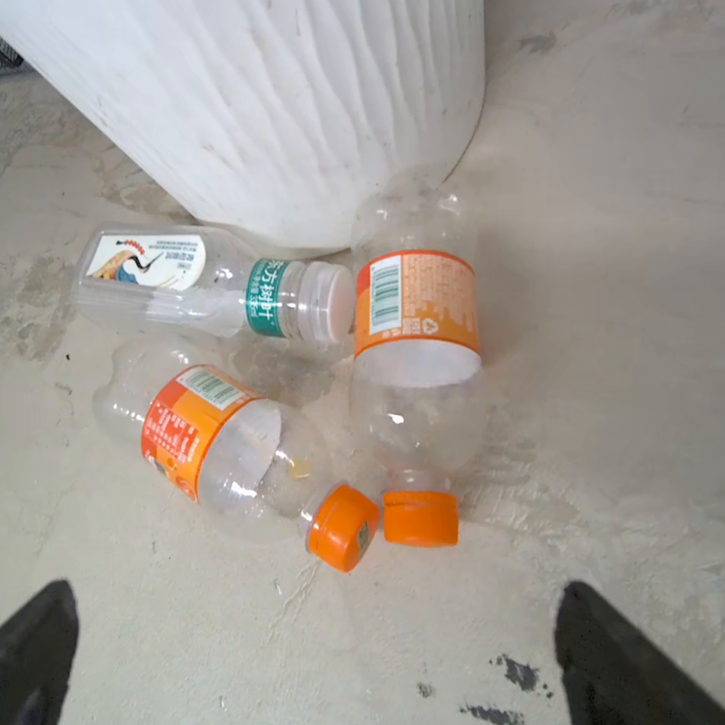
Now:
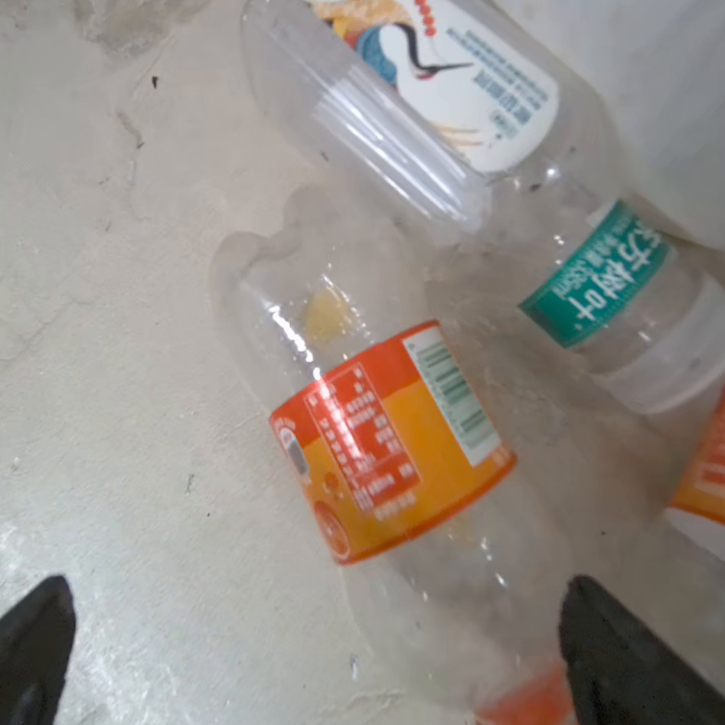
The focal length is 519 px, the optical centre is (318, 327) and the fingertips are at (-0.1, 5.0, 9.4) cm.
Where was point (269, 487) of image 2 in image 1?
[196, 520]
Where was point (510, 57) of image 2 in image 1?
[176, 239]
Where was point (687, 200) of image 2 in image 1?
[310, 236]
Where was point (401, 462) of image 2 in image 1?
[188, 428]
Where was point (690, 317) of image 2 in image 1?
[304, 284]
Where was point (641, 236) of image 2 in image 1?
[270, 267]
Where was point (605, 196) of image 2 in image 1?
[247, 262]
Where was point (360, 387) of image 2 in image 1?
[161, 410]
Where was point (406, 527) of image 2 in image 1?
[200, 454]
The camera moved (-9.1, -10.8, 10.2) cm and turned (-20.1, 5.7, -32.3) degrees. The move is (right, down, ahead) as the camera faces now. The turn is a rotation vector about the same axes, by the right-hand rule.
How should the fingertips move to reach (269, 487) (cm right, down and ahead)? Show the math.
Same point in image 1: (196, 520)
Lens distortion: small
With the camera's turn undone = (196, 520) rotated by (20.1, -5.7, 32.3) degrees = (113, 235)
Disparity in y = 235 - 487 = -252 px
Pixels from centre = 235 - 327 = -92 px
Depth = (focal length * move down - pixels from centre * move ahead) / disparity = (519 * (-10.8) - (-92) * 10.2) / (-252) = (-5605.2 - (-938.4)) / (-252) = -4666.8 / (-252) = 18.5 cm
Right of the camera: about -1.7 cm
Down from the camera: about 5.3 cm
Offset = (right, down, depth) - fingertips = (-1.7, 5.3, 18.5) - (-0.1, 5.0, 9.4) = (-1.6, 0.3, 9.1) cm
Between the fingers? no
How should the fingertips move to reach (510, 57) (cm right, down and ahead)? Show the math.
Same point in image 1: (176, 239)
Lens distortion: small
With the camera's turn undone = (176, 239) rotated by (20.1, -5.7, 32.3) degrees = (233, -61)
Disparity in x = 233 - 510 = -277 px
Pixels from centre = 233 - 318 = -85 px
Depth = (focal length * move right - pixels from centre * move ahead) / disparity = (519 * (-9.1) - (-85) * 10.2) / (-277) = (-4722.9 - (-867)) / (-277) = -3855.9 / (-277) = 13.9 cm
Right of the camera: about 5.2 cm
Down from the camera: about -6.8 cm
Offset = (right, down, depth) - fingertips = (5.2, -6.8, 13.9) - (-0.1, 5.0, 9.4) = (5.3, -11.8, 4.5) cm
Between the fingers? no
